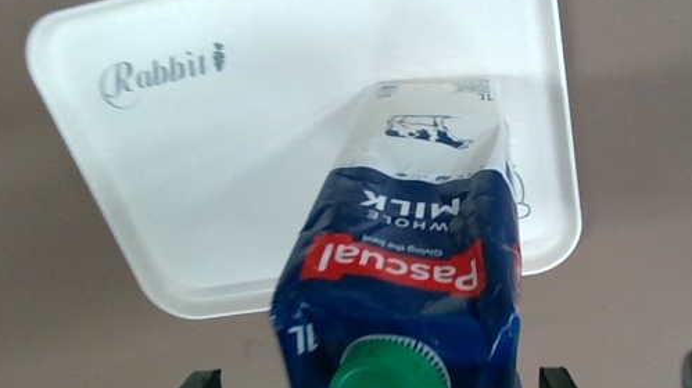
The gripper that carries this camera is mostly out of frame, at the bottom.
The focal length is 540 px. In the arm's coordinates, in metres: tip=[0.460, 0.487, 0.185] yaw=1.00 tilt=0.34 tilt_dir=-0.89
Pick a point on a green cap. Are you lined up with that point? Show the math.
Green cap: pixel (390, 387)
Where the gripper would land: (381, 377)
Error right in the picture ≈ 0.007 m
Error up in the picture ≈ 0.021 m
Picture right, in the arm's axes = (cos(yaw), sin(yaw)) = (cos(1.00), sin(1.00)) = (0.540, 0.841)
Picture up, in the arm's axes = (-sin(yaw), cos(yaw)) = (-0.841, 0.540)
Move = error right · picture right + error up · picture up = 0.007 · (0.540, 0.841) + 0.021 · (-0.841, 0.540) = (-0.014, 0.017) m
New position = tip + move = (0.460, 0.487) + (-0.014, 0.017) = (0.446, 0.504) m
Distance to move = √((-0.014)² + 0.017²) = 0.022 m
Lined up (within 0.02 m)? 0.022 ≥ 0.02, so no
